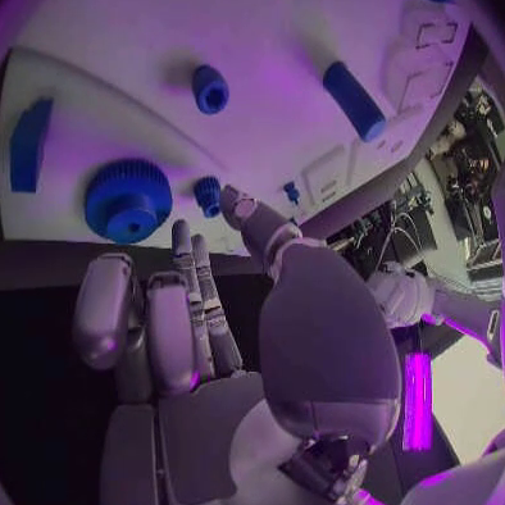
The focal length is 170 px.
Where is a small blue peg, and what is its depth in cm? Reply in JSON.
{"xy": [205, 195], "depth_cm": 12.3}
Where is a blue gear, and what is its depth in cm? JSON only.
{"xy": [130, 200], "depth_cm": 8.5}
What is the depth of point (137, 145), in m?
0.074
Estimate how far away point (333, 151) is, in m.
0.155
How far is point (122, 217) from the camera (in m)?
0.086
